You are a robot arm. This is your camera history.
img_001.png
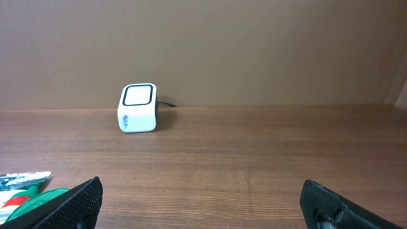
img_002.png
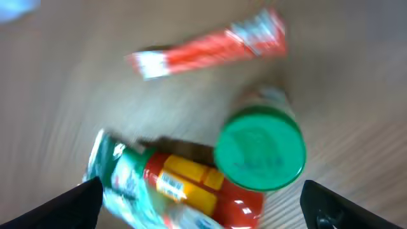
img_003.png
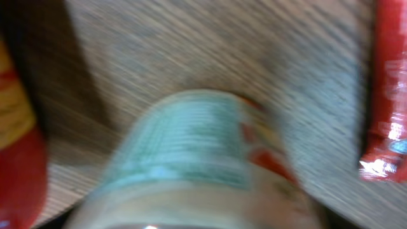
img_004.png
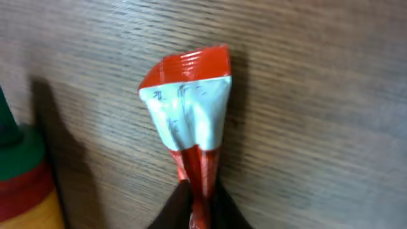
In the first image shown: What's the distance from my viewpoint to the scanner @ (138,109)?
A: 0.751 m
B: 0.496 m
B
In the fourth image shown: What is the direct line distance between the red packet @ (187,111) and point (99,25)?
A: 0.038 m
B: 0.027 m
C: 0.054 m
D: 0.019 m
C
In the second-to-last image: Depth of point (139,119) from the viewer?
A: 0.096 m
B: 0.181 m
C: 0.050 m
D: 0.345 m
A
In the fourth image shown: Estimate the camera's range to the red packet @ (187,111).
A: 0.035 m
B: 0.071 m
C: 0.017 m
B
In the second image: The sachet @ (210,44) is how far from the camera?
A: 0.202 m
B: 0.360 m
A
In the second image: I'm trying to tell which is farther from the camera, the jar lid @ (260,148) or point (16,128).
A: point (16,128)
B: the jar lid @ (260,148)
A
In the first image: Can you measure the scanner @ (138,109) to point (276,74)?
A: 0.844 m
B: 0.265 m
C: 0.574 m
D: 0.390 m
D
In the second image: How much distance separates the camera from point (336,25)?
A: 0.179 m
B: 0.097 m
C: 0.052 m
A
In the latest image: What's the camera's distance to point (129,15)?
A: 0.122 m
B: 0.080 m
B
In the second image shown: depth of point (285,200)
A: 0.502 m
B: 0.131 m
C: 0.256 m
C
